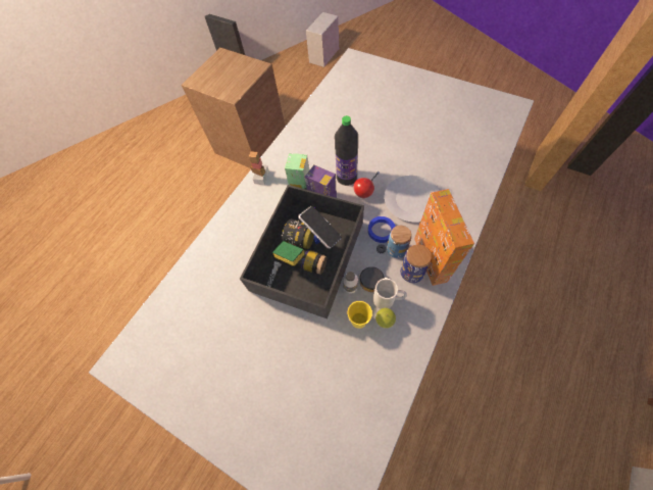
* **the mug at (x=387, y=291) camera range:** 119 cm
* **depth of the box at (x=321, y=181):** 123 cm
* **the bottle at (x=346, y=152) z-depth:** 124 cm
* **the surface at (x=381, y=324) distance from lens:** 110 cm
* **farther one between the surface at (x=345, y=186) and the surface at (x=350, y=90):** The surface at (x=350, y=90)
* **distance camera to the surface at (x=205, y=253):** 131 cm
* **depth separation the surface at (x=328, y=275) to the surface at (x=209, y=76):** 89 cm
